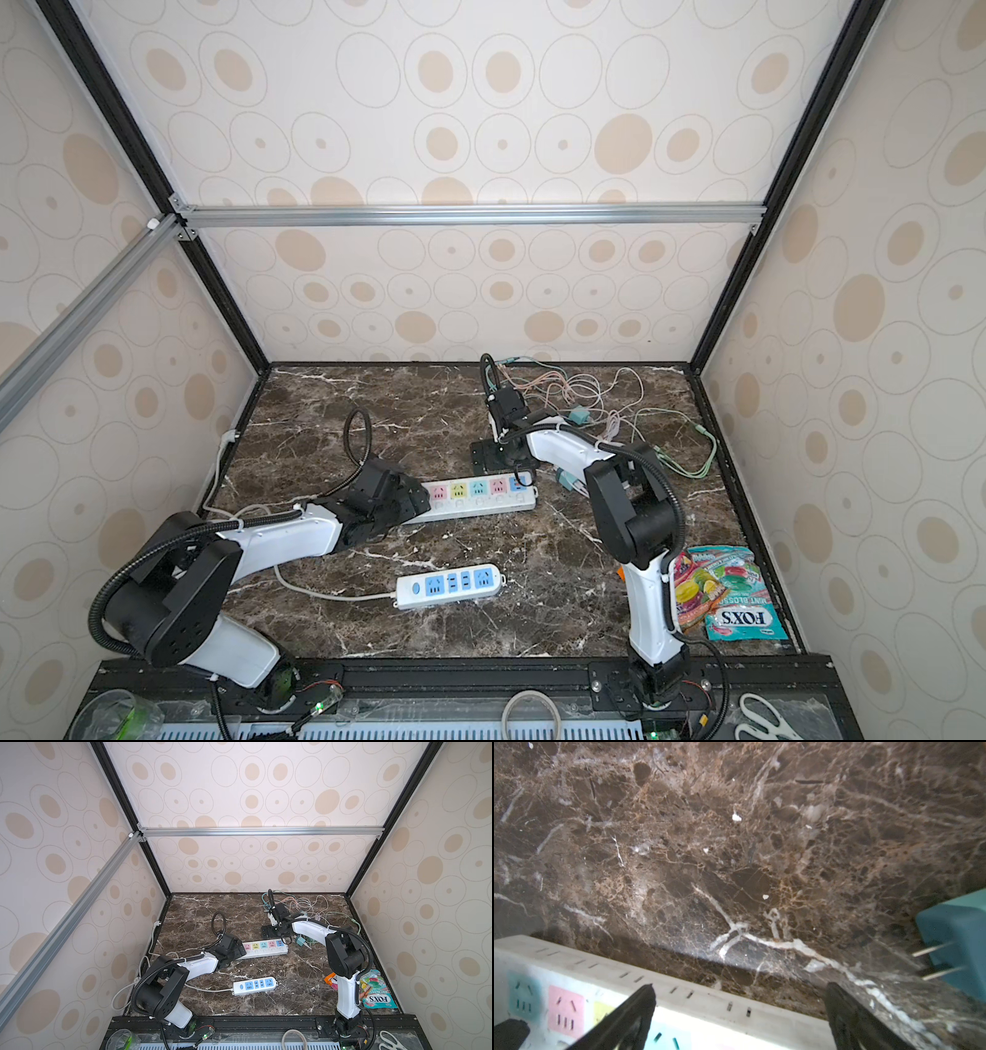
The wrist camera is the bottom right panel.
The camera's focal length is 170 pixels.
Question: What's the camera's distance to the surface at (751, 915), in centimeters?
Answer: 13 cm

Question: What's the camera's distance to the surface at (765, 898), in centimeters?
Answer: 12 cm

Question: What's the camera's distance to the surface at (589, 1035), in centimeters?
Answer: 6 cm

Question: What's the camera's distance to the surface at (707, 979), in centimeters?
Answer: 14 cm

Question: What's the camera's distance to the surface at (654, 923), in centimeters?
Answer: 14 cm

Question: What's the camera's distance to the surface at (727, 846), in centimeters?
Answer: 13 cm

